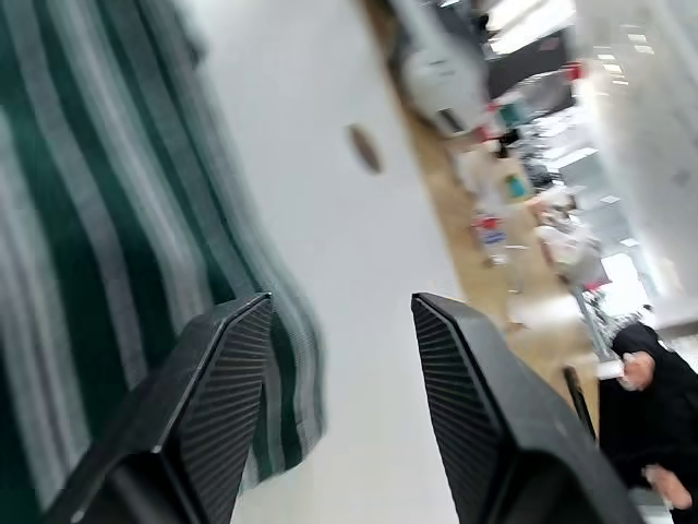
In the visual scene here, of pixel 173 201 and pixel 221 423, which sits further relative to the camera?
pixel 173 201

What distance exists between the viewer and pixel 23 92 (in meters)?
0.102

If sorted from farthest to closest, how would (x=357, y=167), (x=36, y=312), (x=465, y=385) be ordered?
(x=357, y=167) > (x=36, y=312) > (x=465, y=385)

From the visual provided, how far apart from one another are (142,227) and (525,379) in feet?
0.410

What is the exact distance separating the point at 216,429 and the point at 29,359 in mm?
62

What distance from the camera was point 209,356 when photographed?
0.065 meters

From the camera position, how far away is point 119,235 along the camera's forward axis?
110mm

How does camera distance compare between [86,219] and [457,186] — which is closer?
[86,219]

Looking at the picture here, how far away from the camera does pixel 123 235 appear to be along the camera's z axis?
0.111 m

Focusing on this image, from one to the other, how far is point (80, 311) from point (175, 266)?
0.033 m

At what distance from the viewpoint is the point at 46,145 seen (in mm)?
102

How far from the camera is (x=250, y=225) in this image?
0.526 feet

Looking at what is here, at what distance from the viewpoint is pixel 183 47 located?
0.160 meters

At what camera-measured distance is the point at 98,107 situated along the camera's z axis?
11.9cm

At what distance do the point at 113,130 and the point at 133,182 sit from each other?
0.021m

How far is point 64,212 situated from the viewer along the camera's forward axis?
0.100 m

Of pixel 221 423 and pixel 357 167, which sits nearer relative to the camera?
pixel 221 423

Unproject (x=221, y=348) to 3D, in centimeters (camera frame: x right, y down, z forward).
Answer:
(-2.6, 1.4, 6.7)

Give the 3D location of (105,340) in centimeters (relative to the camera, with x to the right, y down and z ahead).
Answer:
(-7.3, 1.8, 9.9)

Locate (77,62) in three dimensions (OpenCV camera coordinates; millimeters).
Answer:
(-98, -79, 118)

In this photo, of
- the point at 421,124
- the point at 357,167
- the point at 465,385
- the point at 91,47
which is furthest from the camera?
the point at 421,124

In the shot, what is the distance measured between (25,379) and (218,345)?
61 millimetres

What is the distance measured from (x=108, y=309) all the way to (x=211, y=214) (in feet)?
0.191
